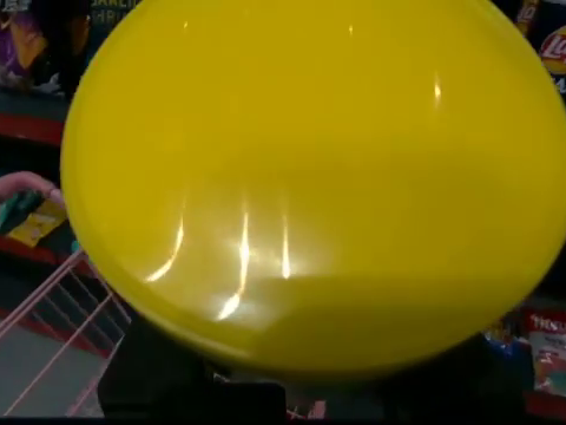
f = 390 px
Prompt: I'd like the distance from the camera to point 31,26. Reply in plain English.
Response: The distance between the lens and point 31,26 is 757 mm.

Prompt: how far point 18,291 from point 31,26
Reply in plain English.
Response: The estimated distance from point 31,26 to point 18,291 is 995 mm.

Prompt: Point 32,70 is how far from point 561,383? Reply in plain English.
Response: A string stretched from point 561,383 to point 32,70 would measure 1213 mm.

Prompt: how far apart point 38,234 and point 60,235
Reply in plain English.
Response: The Euclidean distance from point 38,234 to point 60,235 measures 65 mm.

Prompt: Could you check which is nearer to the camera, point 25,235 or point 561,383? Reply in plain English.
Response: Weighing point 25,235 against point 561,383 for camera distance, the nearer is point 561,383.

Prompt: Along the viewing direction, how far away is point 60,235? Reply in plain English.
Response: Measured from the camera, point 60,235 is 1014 mm away.

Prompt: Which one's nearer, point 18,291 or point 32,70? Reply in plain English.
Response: Weighing point 18,291 against point 32,70 for camera distance, the nearer is point 32,70.

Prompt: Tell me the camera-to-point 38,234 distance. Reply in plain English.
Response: From the viewpoint of this photo, point 38,234 is 1014 mm away.

